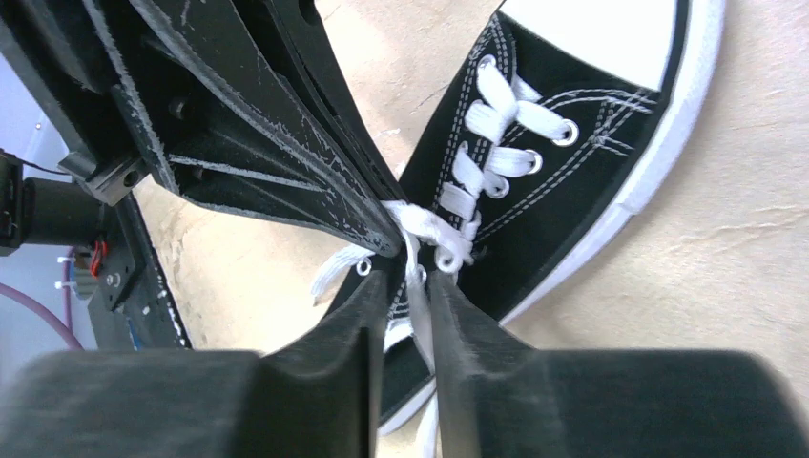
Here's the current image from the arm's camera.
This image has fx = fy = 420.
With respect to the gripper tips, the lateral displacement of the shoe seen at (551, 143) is 52 mm to the right.
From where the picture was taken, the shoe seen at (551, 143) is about 149 mm away.
